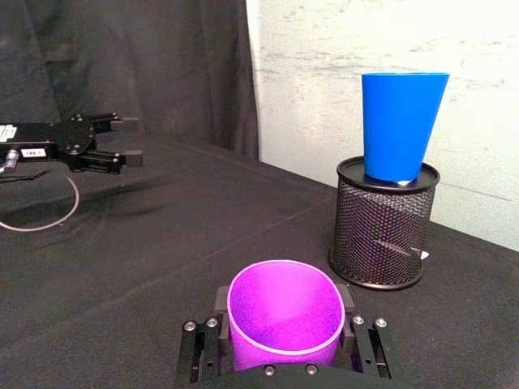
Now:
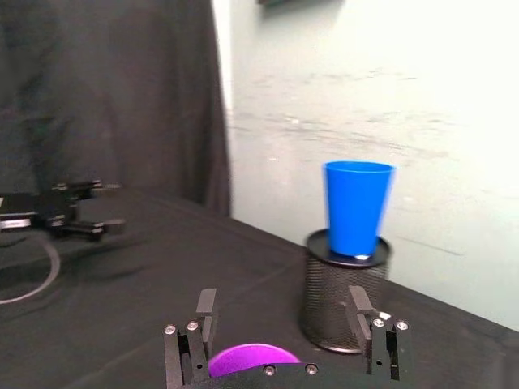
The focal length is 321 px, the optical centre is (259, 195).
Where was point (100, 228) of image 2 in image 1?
[118, 158]
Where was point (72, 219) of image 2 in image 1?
[90, 148]
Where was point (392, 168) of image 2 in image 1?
[446, 74]
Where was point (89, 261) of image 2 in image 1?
[114, 199]
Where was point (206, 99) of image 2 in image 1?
[231, 38]
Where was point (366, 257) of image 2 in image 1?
[408, 182]
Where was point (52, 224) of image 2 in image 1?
[68, 152]
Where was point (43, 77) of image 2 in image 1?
[61, 15]
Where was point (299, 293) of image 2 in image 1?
[329, 231]
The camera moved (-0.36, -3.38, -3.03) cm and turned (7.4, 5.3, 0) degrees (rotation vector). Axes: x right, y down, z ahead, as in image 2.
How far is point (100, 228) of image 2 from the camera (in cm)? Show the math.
In image 1: (118, 158)
Lens distortion: small
Without the rotation = (118, 158) rotated by (-7.4, -5.3, 0) degrees = (82, 199)
Shift in y = 199 - 228 = -29 px
Pixels from centre = 199 - 195 = 4 px
Depth = (focal length * move down - pixels from centre * move ahead) / shift = (321 * (-3.38) - 4 * (-3.03)) / (-29) = (-1084.98 - (-12.12)) / (-29) = -1072.86 / (-29) = 37.0 cm
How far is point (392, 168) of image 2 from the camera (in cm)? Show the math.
In image 1: (446, 74)
Lens distortion: small
Without the rotation = (446, 74) rotated by (-7.4, -5.3, 0) degrees = (402, 124)
Shift in y = 124 - 168 = -44 px
Pixels from centre = 124 - 195 = -71 px
Depth = (focal length * move down - pixels from centre * move ahead) / shift = (321 * (-3.38) - (-71) * (-3.03)) / (-44) = (-1084.98 - 215.13) / (-44) = -1300.11 / (-44) = 29.5 cm
